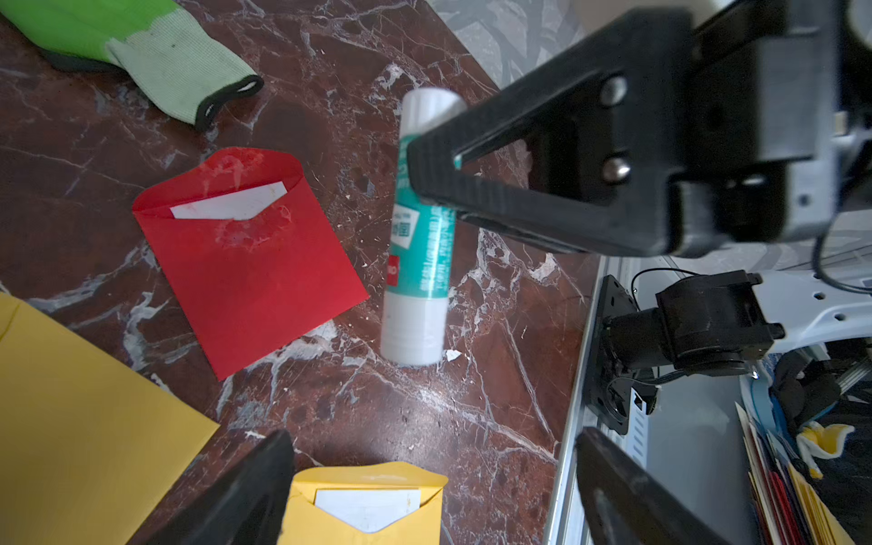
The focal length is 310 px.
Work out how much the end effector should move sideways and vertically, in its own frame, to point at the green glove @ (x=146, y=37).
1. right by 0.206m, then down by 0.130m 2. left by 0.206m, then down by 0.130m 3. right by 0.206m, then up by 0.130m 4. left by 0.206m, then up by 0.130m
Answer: 4
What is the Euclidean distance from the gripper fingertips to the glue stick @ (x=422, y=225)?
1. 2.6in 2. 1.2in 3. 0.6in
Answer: 1
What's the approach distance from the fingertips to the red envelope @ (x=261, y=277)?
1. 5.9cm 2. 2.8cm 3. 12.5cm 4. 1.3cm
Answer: 3
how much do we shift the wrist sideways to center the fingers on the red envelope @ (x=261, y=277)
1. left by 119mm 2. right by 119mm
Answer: 1
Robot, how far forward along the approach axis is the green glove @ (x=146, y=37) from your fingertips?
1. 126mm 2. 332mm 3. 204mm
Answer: 3
